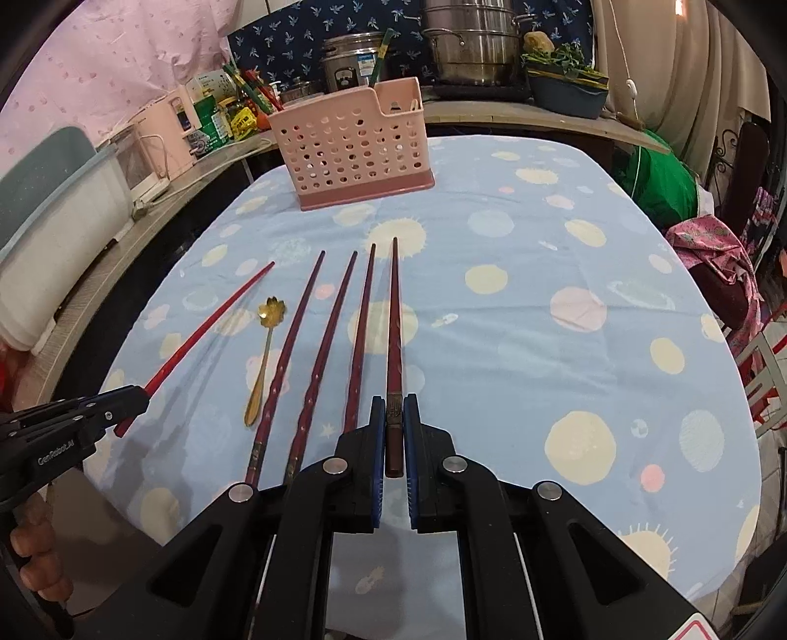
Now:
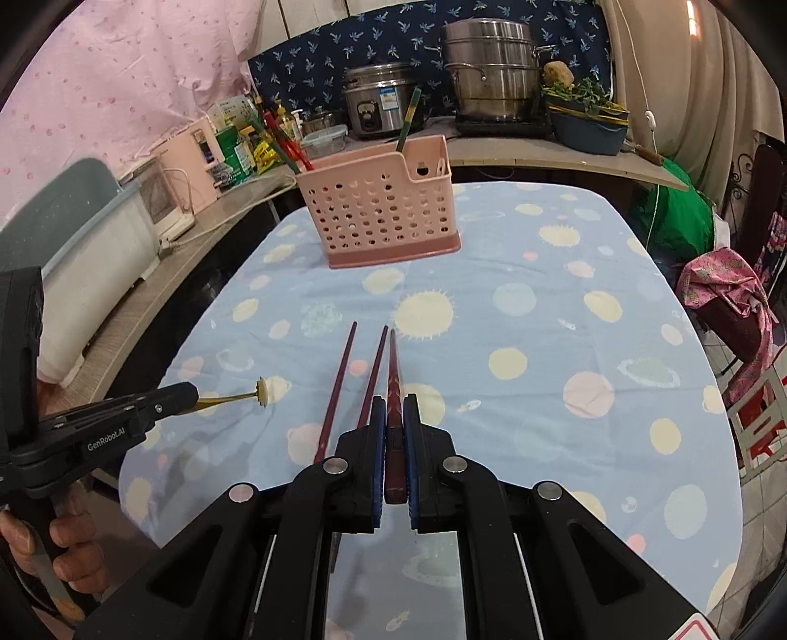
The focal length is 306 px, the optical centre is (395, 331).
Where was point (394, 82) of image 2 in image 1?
[372, 50]
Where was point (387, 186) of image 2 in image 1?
[359, 121]
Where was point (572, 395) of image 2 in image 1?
[560, 309]
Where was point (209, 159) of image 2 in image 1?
[186, 127]
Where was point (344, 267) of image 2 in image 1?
[315, 208]
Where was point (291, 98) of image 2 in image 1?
[270, 71]
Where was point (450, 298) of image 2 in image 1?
[423, 224]
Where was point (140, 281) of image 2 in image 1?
[114, 242]
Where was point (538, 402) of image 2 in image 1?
[522, 315]
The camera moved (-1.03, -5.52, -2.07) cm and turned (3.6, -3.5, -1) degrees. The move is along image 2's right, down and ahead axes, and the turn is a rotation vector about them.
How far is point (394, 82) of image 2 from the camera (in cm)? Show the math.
Same point in image 1: (372, 50)
Lens distortion: too large to triangulate
Depth ≈ 69.3 cm
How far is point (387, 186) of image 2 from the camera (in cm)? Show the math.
Same point in image 1: (359, 121)
Lens distortion: too large to triangulate
Depth ≈ 33.0 cm
